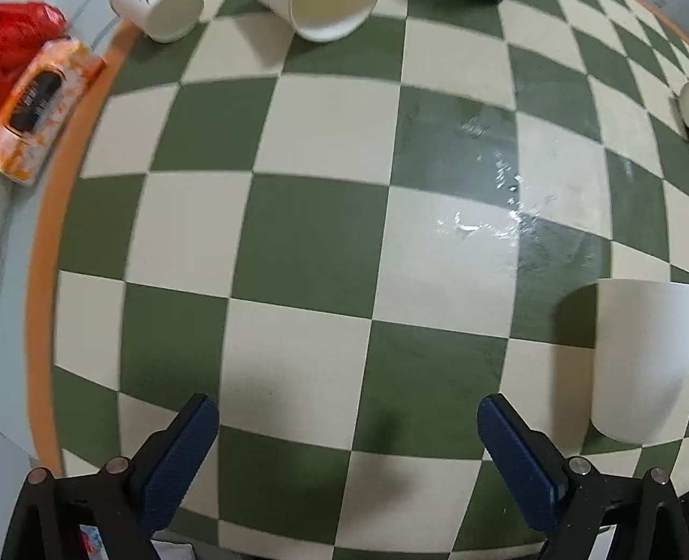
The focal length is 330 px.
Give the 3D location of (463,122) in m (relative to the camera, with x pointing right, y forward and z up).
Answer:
(0.075, 0.183, 0.102)

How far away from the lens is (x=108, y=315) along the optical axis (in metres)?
0.181

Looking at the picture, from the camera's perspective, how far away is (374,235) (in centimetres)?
17.8

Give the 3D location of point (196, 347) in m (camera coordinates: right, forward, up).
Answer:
(-0.088, 0.177, -0.039)

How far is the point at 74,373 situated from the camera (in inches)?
7.03

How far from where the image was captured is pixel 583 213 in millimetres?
174

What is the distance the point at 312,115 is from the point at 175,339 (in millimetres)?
161

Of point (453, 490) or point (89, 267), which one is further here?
point (89, 267)

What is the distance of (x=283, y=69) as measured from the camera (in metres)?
0.191

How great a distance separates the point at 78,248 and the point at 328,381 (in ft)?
0.688

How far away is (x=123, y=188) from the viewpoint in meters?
0.189

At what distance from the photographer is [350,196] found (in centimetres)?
18.1

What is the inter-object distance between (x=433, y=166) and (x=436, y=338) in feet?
0.325

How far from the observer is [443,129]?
0.183m

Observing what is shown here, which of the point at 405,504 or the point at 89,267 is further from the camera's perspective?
the point at 89,267

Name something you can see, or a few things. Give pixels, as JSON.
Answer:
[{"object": "plain white paper cup", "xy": [640, 358]}]
